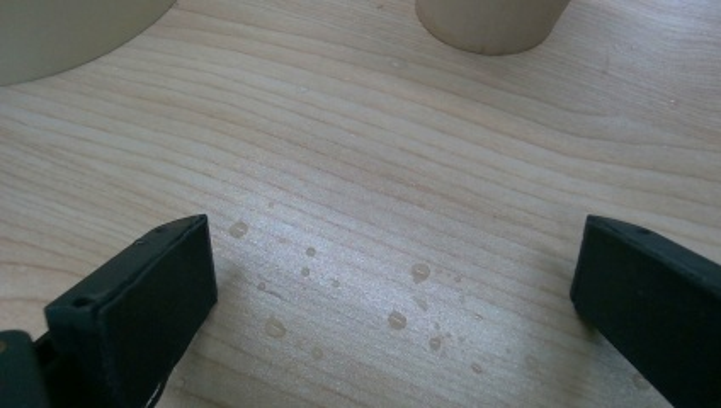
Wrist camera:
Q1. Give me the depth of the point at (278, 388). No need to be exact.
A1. It's roughly 0.09 m from the lens.

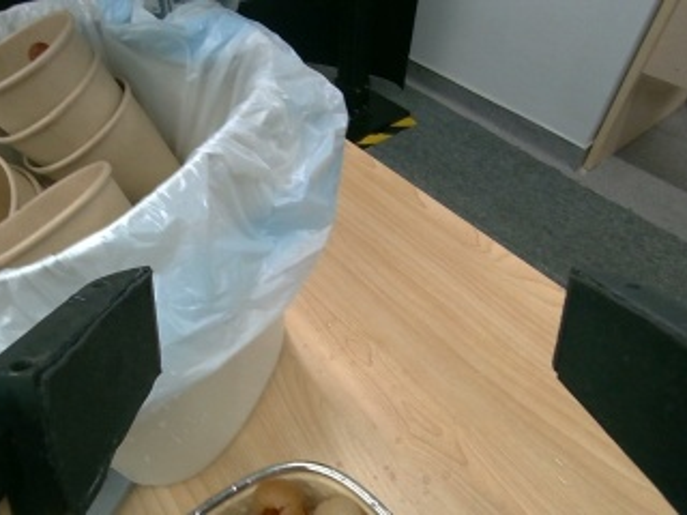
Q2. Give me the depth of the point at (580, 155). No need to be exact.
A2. It's roughly 1.48 m from the lens.

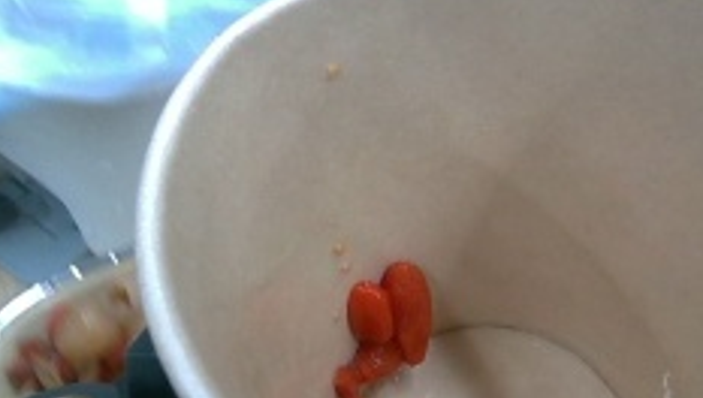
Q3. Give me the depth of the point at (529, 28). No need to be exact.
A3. It's roughly 0.10 m from the lens.

